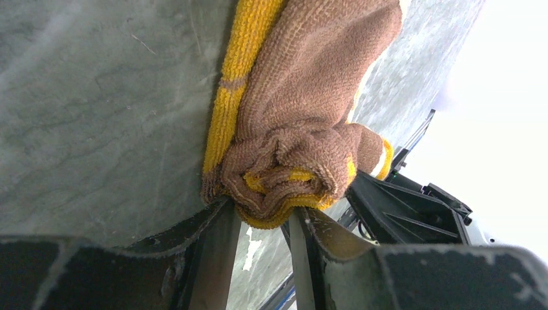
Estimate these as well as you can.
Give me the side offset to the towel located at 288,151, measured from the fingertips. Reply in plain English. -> The arm's lateral step to align the jaws with the towel located at 288,151 is 0.5 inches to the right.
